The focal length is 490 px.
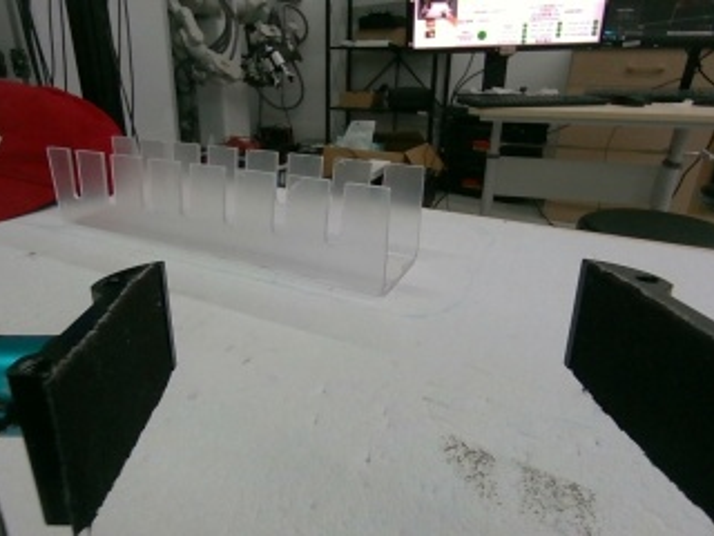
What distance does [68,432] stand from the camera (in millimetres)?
60

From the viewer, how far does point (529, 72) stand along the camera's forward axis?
9.200ft

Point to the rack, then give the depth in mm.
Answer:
(237, 206), 315 mm

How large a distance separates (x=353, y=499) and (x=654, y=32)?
72.66 inches

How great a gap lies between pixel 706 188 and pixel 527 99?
54.4 cm

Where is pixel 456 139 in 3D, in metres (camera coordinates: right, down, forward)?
(0.551, -0.720, 2.772)

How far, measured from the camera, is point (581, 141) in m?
2.346

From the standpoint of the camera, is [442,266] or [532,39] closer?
[442,266]

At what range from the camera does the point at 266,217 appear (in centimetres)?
30.8

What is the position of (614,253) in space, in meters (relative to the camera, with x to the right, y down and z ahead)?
(0.190, -0.011, 0.374)

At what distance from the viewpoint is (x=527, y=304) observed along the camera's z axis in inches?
11.44

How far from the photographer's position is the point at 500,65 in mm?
1719

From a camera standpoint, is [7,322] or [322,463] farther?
[7,322]

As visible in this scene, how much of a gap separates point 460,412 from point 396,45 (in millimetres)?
2992

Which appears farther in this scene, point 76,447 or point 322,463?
point 322,463

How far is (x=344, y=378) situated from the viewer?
0.218 meters

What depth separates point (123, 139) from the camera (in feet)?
1.369

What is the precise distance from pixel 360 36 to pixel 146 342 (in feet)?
10.860
